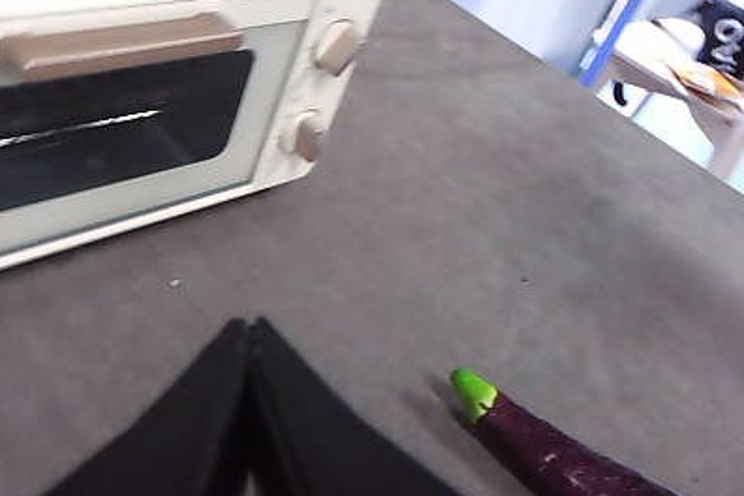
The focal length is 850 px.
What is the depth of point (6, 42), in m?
0.406
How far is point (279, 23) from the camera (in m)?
0.533
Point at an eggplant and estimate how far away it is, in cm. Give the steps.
Pixel: (557, 453)
Edge pixels: (534, 492), (568, 436)
Span in pixels = √((568 − 534)² + (492 − 436)²) = 66 px
True span ≈ 4.0 cm
Distance = focal length × true span ÷ span in pixels = 850 × 4.0 ÷ 66 = 51.5 cm
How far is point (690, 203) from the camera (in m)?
0.852
